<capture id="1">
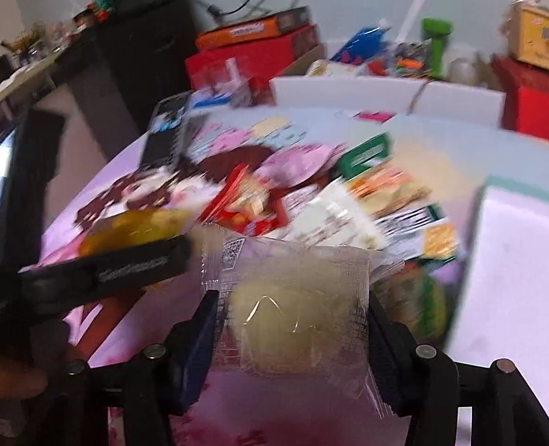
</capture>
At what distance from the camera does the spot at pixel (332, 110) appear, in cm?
Approximately 41.7cm.

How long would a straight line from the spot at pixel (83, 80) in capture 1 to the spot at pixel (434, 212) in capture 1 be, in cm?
Approximately 86.0cm.

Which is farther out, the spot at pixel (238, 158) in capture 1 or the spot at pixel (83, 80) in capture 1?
The spot at pixel (83, 80) in capture 1.

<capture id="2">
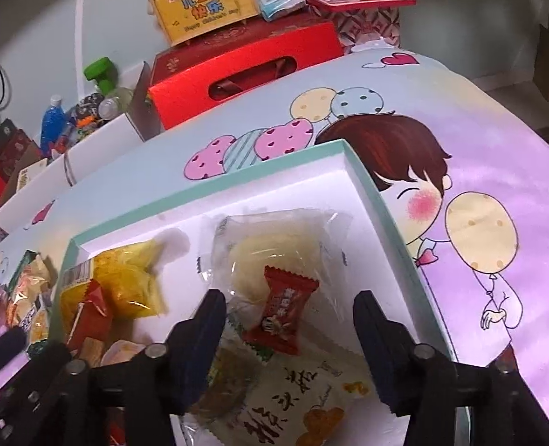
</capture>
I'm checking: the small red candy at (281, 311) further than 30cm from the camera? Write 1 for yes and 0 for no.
0

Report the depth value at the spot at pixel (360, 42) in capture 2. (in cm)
Approximately 48.8cm.

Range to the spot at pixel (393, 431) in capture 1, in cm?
Approximately 13.0cm.

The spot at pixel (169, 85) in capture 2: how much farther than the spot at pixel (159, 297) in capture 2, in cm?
Approximately 19.4cm.

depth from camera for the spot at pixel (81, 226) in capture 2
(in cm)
Approximately 30.5cm.

